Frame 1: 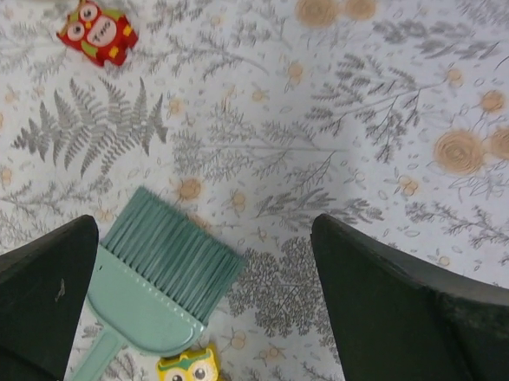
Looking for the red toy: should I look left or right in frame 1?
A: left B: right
A: left
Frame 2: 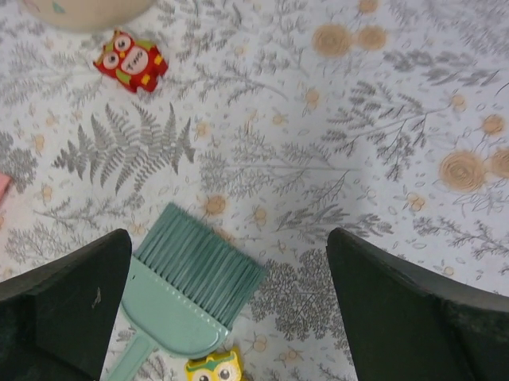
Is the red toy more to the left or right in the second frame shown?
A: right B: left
B: left
